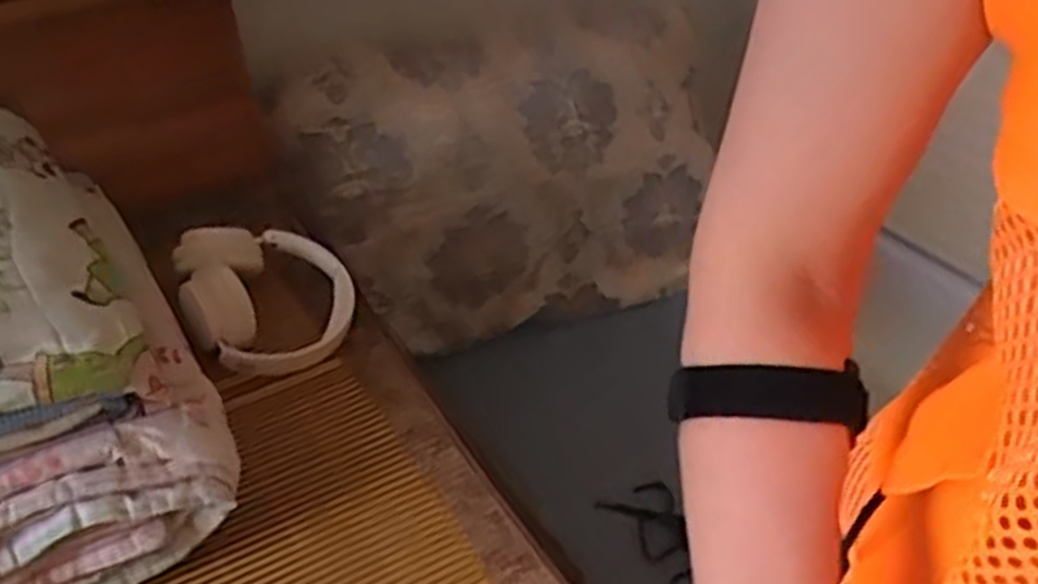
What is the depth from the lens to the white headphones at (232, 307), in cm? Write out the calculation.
Edge pixels: (178, 301), (356, 301)
True size parallel to the image plane ≈ 17.9 cm
Apparent size = 356 - 178 = 178 px
Focal length ≈ 930 px
Depth = focal length * true size / apparent size = 930 * 17.9 / 178 = 93.5 cm
